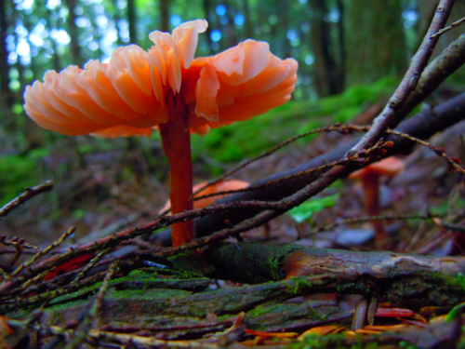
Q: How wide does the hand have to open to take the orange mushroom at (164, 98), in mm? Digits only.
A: 71
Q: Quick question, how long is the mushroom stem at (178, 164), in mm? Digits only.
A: 45
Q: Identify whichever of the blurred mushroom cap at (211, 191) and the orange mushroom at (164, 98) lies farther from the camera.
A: blurred mushroom cap
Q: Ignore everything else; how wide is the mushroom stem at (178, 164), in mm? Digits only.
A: 6
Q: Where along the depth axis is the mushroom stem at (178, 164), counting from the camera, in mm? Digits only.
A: 107
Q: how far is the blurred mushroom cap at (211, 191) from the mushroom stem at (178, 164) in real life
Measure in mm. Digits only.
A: 34
